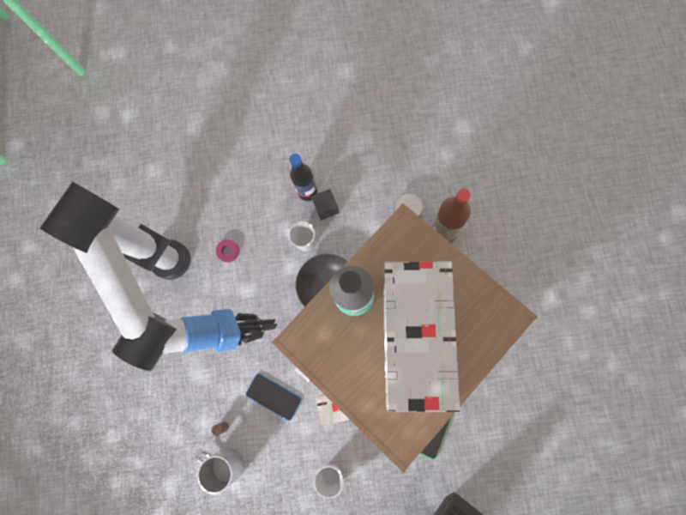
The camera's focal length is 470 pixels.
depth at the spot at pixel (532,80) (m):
1.43
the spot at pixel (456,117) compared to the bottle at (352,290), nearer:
bottle at (352,290)
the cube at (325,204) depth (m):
1.32
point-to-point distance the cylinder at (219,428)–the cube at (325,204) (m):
0.66
